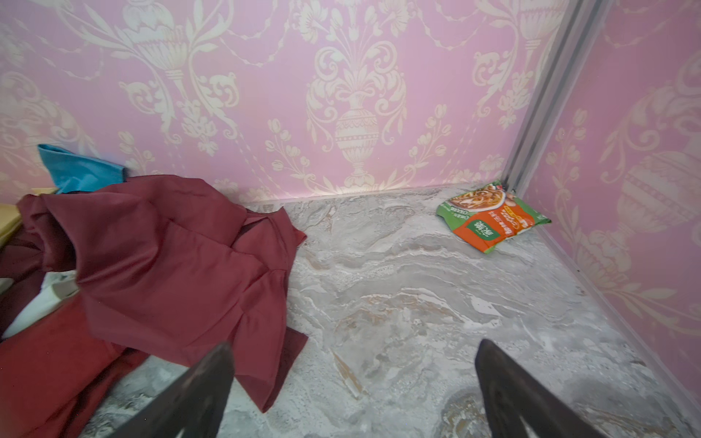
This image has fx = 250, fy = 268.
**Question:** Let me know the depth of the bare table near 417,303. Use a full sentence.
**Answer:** From the lens, the bare table near 417,303 is about 326 mm away.

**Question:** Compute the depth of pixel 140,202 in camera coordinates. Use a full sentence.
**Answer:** The estimated depth of pixel 140,202 from the camera is 298 mm.

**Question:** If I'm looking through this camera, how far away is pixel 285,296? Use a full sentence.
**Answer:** The estimated depth of pixel 285,296 from the camera is 336 mm.

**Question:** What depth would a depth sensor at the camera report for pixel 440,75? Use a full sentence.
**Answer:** Judging by eye, pixel 440,75 is 401 mm from the camera.

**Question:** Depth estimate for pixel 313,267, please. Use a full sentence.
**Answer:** Looking through the camera, pixel 313,267 is about 378 mm away.

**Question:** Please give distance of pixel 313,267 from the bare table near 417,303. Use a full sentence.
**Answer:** Pixel 313,267 and the bare table near 417,303 sit about 158 mm from each other.

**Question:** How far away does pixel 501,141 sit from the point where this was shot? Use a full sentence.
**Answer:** From the viewpoint of this photo, pixel 501,141 is 483 mm away.

